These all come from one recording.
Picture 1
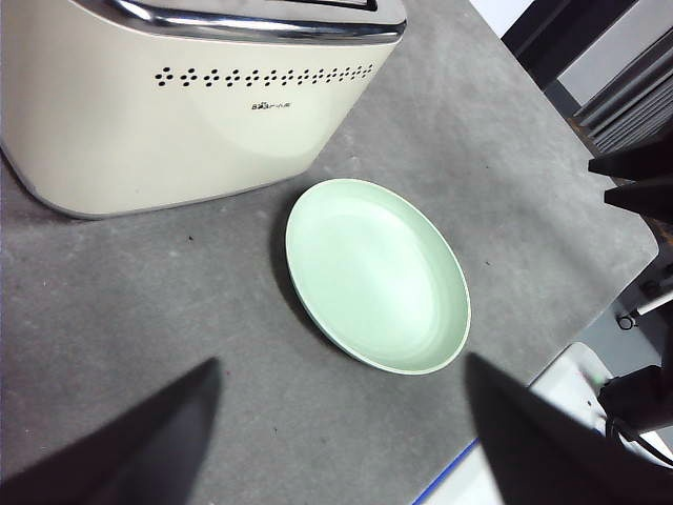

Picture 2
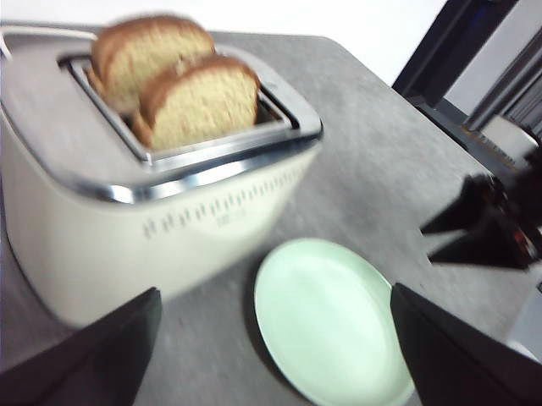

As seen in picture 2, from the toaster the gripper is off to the right.
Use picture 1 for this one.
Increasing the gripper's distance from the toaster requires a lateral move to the right.
